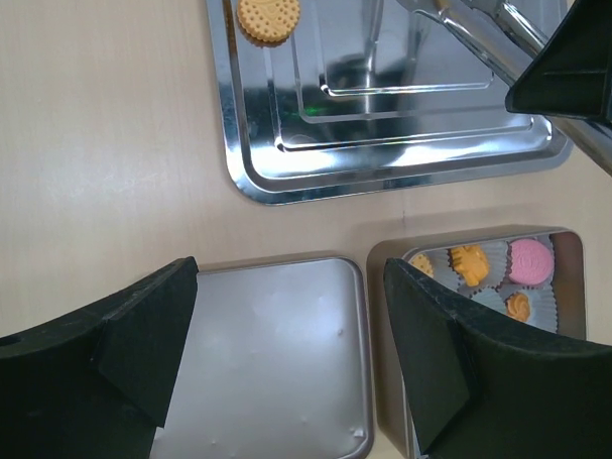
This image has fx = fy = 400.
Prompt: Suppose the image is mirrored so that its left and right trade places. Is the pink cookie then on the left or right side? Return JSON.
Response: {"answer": "left"}

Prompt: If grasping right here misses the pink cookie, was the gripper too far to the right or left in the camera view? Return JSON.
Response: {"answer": "left"}

